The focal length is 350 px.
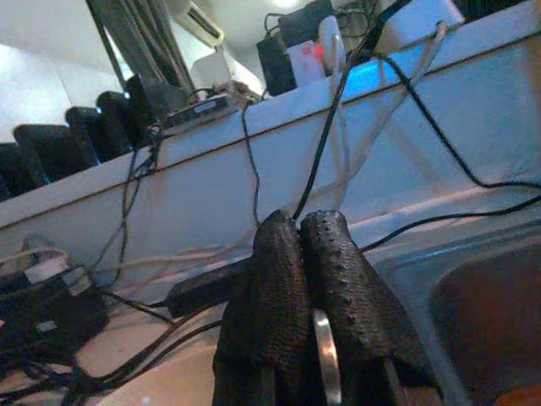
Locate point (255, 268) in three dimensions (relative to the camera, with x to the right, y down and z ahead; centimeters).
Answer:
(-0.4, 1.4, 7.2)

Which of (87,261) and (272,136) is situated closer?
(272,136)

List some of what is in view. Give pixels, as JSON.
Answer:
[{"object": "thin metal utensil", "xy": [324, 354]}]

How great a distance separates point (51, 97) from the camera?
2.852 ft

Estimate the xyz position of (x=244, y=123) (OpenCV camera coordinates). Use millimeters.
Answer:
(-39, -103, 441)

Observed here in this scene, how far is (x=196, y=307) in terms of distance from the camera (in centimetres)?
45.5

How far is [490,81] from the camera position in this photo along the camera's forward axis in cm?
40.0

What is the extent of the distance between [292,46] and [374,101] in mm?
147

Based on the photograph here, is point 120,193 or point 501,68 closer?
point 501,68

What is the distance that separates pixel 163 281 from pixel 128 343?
109 millimetres

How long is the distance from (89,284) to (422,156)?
1.662 feet

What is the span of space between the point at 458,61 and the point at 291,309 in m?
0.434

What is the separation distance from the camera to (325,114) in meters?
0.427

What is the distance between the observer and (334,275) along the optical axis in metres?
0.067

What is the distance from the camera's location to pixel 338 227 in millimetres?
85

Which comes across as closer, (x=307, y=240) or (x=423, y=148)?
(x=307, y=240)

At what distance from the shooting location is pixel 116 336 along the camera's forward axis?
0.472 metres

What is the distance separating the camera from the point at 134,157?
474mm
